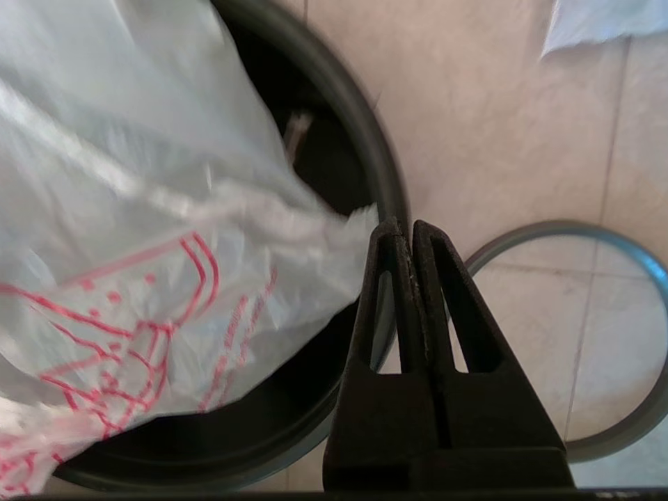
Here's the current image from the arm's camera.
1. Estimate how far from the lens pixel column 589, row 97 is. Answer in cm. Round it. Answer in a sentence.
Relative to the camera, pixel column 589, row 97 sits at a depth of 39 cm.
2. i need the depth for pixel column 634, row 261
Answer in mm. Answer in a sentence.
From where the picture was taken, pixel column 634, row 261 is about 411 mm away.
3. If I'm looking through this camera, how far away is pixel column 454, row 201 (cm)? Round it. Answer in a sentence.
Relative to the camera, pixel column 454, row 201 sits at a depth of 44 cm.
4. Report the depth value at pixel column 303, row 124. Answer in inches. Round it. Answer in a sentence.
The camera sees pixel column 303, row 124 at a depth of 17 in.
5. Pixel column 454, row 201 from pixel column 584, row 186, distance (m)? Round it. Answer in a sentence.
The segment joining pixel column 454, row 201 and pixel column 584, row 186 has a length of 0.12 m.
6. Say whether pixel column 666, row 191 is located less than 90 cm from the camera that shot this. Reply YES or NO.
YES
